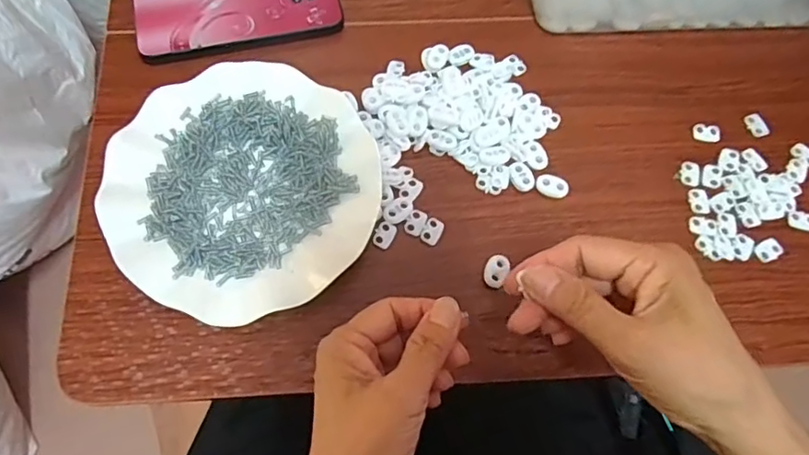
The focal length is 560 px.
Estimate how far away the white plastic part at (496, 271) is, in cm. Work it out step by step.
Opposite edges: (504, 255), (487, 286)
Actual size ~ 2.4 cm
Apparent size = sqrt((504 - 487)**2 + (286 - 255)**2) = 35 px
Distance = focal length * actual size / apparent size = 560 * 2.4 / 35 = 38.4 cm
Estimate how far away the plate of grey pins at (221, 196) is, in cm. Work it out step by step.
Opposite edges: (94, 199), (381, 197)
Actual size ~ 19.8 cm
Apparent size = sqrt((381 - 94)**2 + (199 - 197)**2) = 287 px
Distance = focal length * actual size / apparent size = 560 * 19.8 / 287 = 38.6 cm
